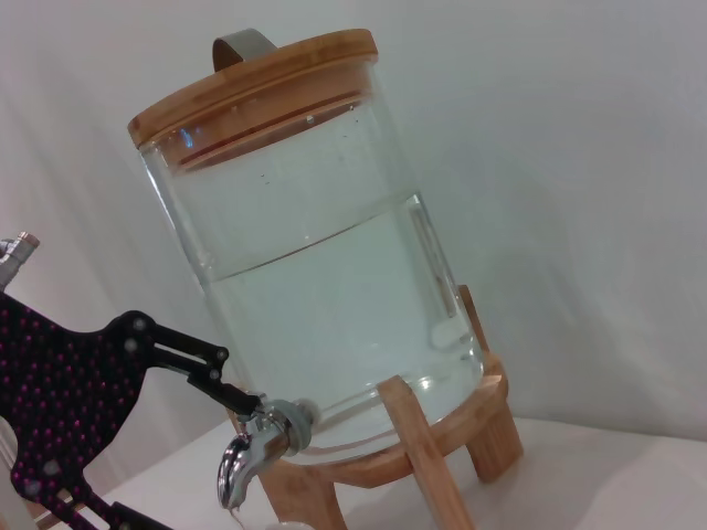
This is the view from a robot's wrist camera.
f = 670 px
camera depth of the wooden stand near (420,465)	36.7 centimeters.
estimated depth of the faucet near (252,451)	38.4 centimeters.
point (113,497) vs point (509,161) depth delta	33.3 centimeters.
